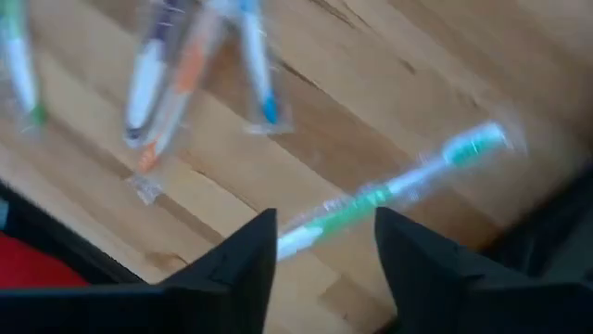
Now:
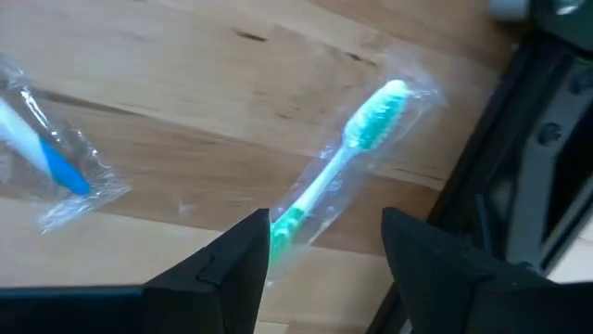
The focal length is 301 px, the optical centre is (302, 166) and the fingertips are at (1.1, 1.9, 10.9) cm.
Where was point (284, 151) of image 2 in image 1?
[396, 146]
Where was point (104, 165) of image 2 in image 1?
[288, 111]
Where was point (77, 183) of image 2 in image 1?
[272, 115]
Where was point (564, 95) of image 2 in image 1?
out of view
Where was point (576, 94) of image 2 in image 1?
out of view
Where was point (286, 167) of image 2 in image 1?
[392, 157]
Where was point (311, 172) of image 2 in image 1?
[408, 167]
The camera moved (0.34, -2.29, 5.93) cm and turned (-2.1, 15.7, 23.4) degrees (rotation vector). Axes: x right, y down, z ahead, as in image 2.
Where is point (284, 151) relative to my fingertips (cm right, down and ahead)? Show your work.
Same point in image 1: (396, 146)
Lens distortion: small
Corrected for the turn = (396, 146) rotated by (2.1, -15.7, -23.4) degrees = (296, 118)
Parallax in y = 118 - 151 = -33 px
Pixels from centre = 118 - 166 = -48 px
Depth = (focal length · move down - pixels from centre · move ahead) / parallax = (301 · (-2.29) - (-48) · 5.93) / (-33) = (-689.29 - (-284.64)) / (-33) = -404.65 / (-33) = 12.3 cm
Right of the camera = (x - centre x) · depth / focal length = (284 - 302) · 12.3 / 301 = -0.7 cm
Down from the camera = (y - centre y) · depth / focal length = (151 - 166) · 12.3 / 301 = -0.6 cm
From the fingertips = (right, down, depth) - fingertips = (-0.7, -0.6, 12.3) - (1.1, 1.9, 10.9) = (-1.8, -2.5, 1.4) cm
Between the fingers? no
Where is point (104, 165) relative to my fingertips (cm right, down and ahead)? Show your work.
Same point in image 1: (288, 111)
Lens distortion: small
Corrected for the turn = (288, 111) rotated by (2.1, -15.7, -23.4) degrees = (179, 124)
Parallax in x = 179 - 104 = 75 px
Pixels from centre = 179 - 302 = -123 px
Depth = (focal length · move right - pixels from centre · move ahead) / parallax = (301 · 0.34 - (-123) · 5.93) / 75 = (102.34 - (-729.39)) / 75 = 831.73 / 75 = 11.1 cm
Right of the camera = (x - centre x) · depth / focal length = (104 - 302) · 11.1 / 301 = -7.3 cm
Down from the camera = (y - centre y) · depth / focal length = (165 - 166) · 11.1 / 301 = 0.0 cm
From the fingertips = (right, down, depth) - fingertips = (-7.3, 0.0, 11.1) - (1.1, 1.9, 10.9) = (-8.4, -1.9, 0.2) cm
Between the fingers? no
